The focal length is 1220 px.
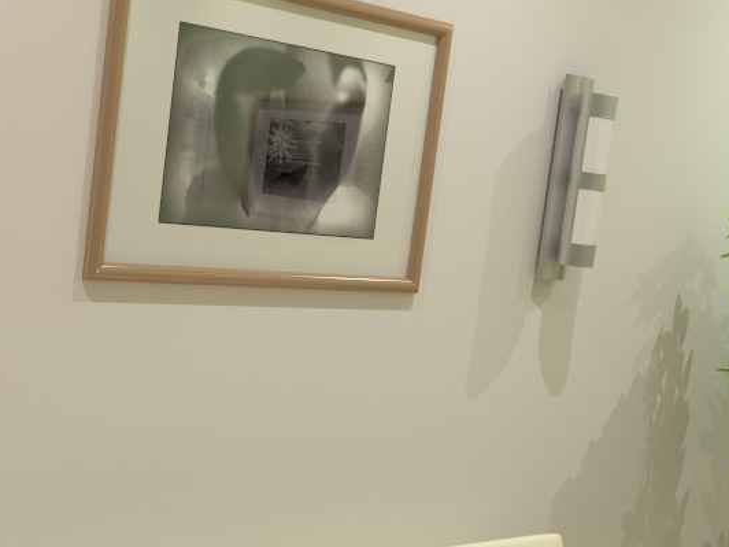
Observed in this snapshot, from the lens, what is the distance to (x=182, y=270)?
2675mm

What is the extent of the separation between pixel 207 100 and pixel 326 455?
3.18 ft

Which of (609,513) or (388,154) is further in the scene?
(609,513)

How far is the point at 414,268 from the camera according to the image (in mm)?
3171

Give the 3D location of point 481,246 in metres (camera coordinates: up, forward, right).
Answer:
(0.07, 3.37, 0.32)

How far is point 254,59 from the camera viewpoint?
108 inches

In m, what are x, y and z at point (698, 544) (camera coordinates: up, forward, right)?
(-0.96, 4.38, 1.18)

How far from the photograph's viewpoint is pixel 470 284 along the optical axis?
3360 mm

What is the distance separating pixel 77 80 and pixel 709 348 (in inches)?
102

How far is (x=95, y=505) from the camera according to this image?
8.62ft

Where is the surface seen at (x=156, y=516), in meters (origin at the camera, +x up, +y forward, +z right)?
(-0.56, 2.75, -0.48)

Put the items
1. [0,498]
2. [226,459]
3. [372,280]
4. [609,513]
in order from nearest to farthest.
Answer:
1. [0,498]
2. [226,459]
3. [372,280]
4. [609,513]

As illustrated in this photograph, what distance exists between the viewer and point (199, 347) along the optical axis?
2760 millimetres

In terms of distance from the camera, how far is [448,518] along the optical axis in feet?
11.3

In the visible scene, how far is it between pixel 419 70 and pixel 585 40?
0.67 meters

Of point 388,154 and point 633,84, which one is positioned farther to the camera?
point 633,84

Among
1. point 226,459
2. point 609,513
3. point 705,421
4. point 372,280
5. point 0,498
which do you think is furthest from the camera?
point 705,421

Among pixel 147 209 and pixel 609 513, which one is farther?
pixel 609 513

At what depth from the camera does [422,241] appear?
3173 mm

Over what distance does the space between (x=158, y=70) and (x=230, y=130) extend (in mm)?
234

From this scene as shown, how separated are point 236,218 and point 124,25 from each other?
523mm

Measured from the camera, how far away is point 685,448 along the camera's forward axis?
423cm

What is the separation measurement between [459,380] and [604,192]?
0.78 m
